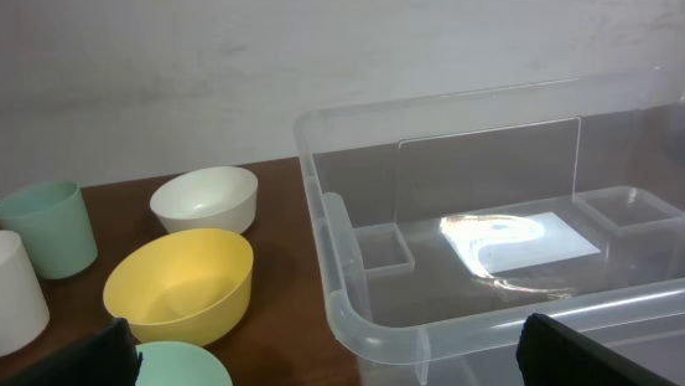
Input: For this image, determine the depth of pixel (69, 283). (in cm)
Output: Somewhere near 39.8 cm.
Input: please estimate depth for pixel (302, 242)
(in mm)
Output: Somewhere near 426 mm.
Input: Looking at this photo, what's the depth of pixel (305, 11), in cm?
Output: It's about 54.7 cm away.
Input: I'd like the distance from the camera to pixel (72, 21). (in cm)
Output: I'd estimate 50.6 cm.
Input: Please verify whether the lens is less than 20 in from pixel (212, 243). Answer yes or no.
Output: yes
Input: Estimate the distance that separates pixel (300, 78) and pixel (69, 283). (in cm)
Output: Roughly 38.6 cm in a straight line.
